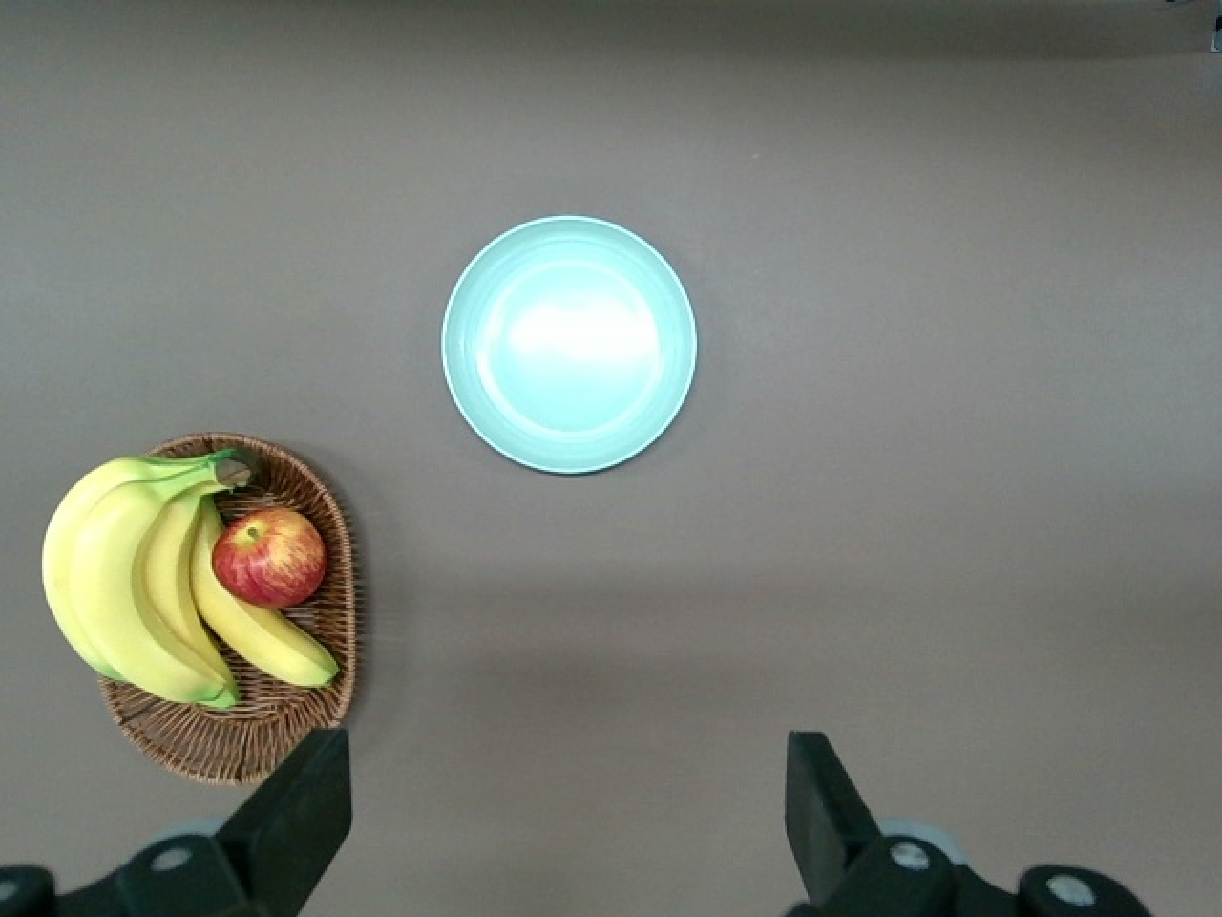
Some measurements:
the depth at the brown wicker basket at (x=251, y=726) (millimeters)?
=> 603
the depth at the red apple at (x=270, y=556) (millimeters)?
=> 532
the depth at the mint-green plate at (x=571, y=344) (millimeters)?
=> 587
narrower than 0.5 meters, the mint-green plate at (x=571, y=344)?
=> yep
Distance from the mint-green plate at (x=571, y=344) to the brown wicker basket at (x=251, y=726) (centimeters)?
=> 40.8
